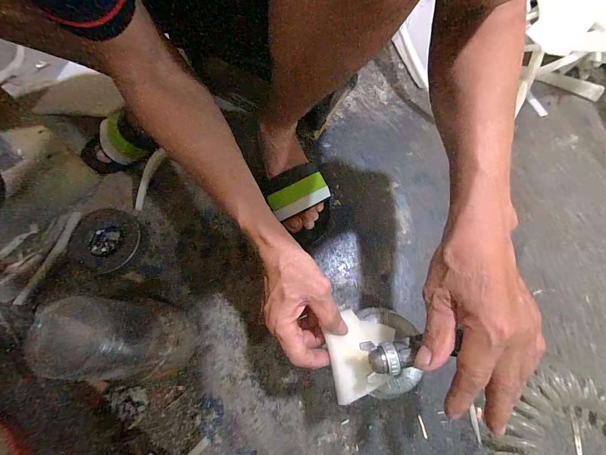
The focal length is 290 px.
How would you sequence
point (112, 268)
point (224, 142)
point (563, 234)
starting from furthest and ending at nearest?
point (563, 234)
point (112, 268)
point (224, 142)

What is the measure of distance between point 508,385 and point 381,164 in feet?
1.380

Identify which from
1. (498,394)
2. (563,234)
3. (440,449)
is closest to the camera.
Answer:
(498,394)

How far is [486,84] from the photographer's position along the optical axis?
24.7 centimetres

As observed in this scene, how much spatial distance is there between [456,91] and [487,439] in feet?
1.447

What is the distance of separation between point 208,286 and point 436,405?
38.0cm

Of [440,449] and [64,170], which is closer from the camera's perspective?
[440,449]

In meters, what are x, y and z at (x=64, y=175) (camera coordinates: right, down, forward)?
(-0.430, -0.094, 0.515)

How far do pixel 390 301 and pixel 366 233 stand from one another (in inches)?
4.82

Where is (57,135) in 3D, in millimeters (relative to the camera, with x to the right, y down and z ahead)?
(-448, -168, 520)

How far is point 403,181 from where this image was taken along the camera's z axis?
21.28 inches

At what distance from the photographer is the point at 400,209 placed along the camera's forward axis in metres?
0.520

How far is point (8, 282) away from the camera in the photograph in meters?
0.447

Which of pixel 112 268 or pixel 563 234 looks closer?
pixel 112 268

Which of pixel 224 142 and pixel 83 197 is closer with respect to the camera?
pixel 224 142

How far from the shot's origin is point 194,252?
487 millimetres

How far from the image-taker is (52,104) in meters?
0.616

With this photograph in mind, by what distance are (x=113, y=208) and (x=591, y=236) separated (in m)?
0.849

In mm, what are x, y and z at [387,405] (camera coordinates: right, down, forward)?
(118, 250, 402)

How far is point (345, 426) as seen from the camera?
0.393 meters

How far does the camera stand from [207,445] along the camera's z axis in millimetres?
382

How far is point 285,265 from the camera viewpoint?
0.282 metres
